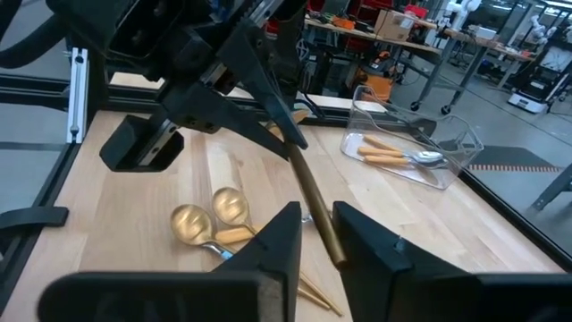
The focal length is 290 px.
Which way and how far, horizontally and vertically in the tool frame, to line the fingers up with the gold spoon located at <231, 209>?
84 millimetres left and 127 millimetres down.
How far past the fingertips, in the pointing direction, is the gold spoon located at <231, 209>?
222 millimetres.
